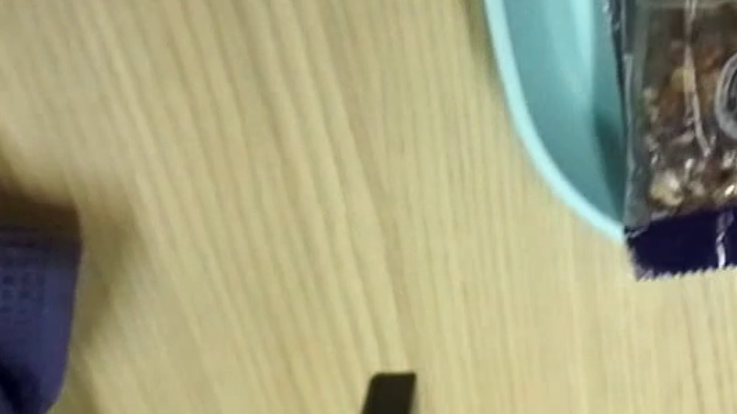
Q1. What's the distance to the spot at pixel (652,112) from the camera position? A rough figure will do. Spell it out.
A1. Nine inches.

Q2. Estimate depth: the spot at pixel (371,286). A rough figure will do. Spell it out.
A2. Twelve inches.

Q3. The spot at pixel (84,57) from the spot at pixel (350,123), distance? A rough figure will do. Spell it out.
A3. Three inches.

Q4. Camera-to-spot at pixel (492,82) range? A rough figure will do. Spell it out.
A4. Eleven inches.

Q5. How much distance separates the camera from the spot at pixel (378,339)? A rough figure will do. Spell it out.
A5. Twelve inches.

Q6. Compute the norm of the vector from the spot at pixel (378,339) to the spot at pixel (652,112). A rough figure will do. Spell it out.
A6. Four inches.

